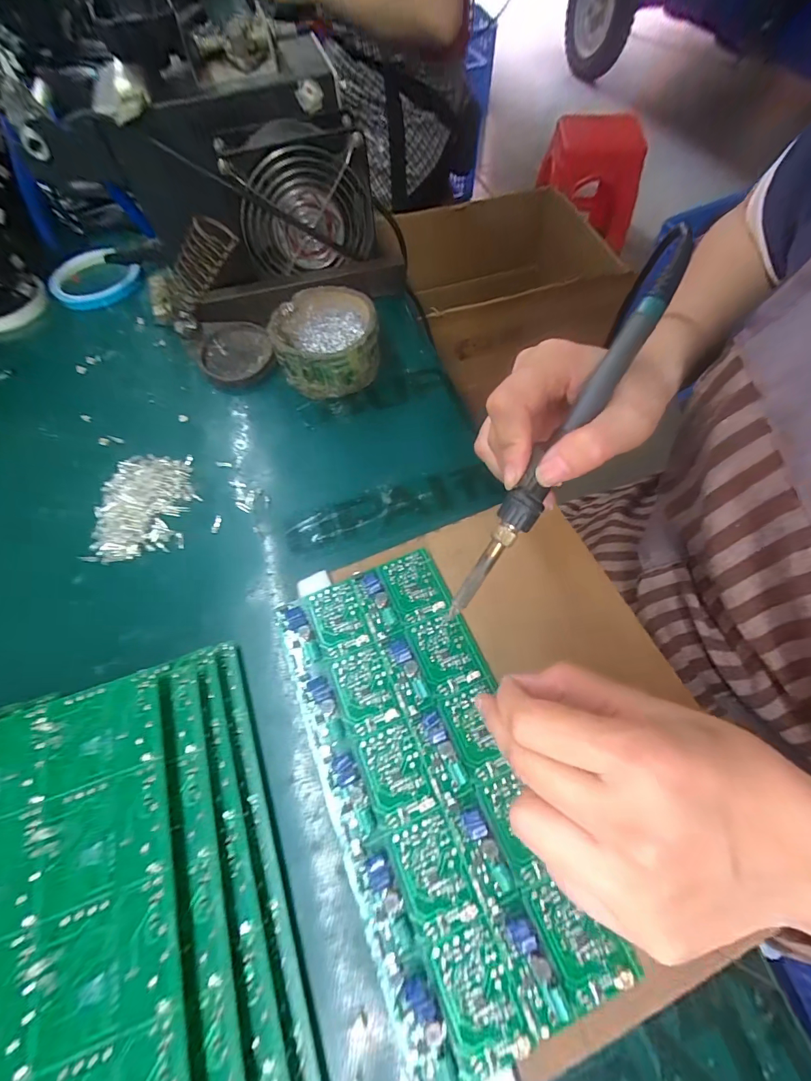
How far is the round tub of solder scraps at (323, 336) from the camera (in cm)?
34.9
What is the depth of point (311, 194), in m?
0.338
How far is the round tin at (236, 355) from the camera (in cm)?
36.7
